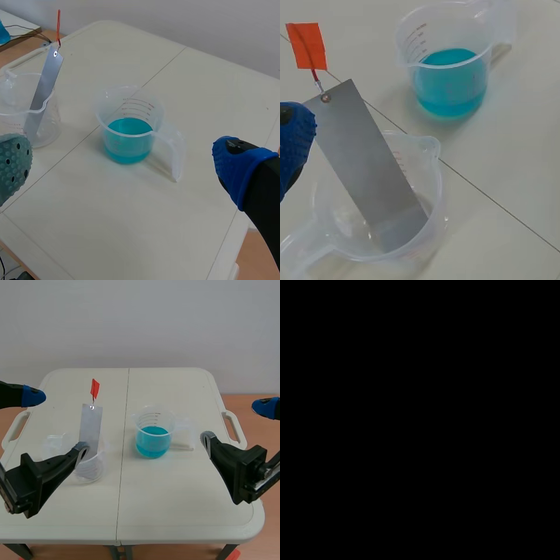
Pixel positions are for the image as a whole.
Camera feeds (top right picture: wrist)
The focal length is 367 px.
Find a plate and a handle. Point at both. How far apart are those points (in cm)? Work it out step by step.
Plate: pixel (367, 166), depth ≈ 28.3 cm
Handle: pixel (305, 45), depth ≈ 23.4 cm
Difference across the image ≈ 9.2 cm
Depth difference = 28.3 − 23.4 = 4.9 cm
Total distance = √(difference across the image² + depth difference²) = √(9.2² + 4.9²) = 10.4 cm
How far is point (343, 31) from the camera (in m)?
0.49
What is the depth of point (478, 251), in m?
0.30
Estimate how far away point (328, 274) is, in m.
0.31
